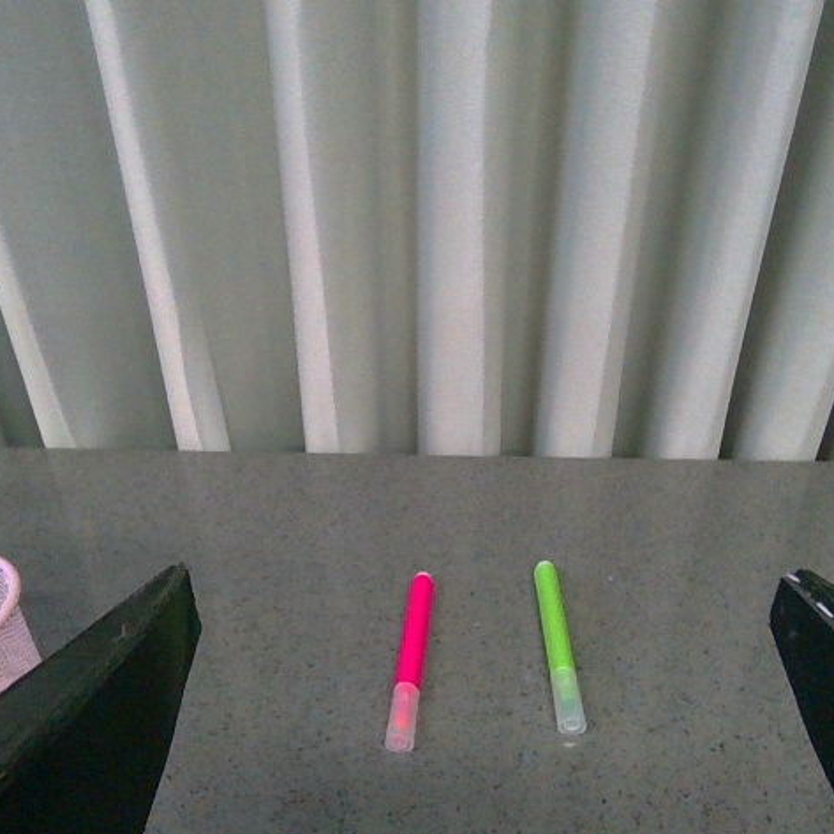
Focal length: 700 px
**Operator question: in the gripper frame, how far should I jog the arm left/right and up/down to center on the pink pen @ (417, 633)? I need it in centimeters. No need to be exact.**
Shift 1 cm left and 26 cm down.

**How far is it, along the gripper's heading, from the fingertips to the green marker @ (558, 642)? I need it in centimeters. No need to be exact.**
Roughly 23 cm.

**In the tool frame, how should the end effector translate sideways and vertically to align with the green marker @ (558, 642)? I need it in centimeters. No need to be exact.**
It's 8 cm right and 26 cm down.

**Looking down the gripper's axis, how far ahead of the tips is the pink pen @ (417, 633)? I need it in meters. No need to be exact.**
Approx. 0.24 m.

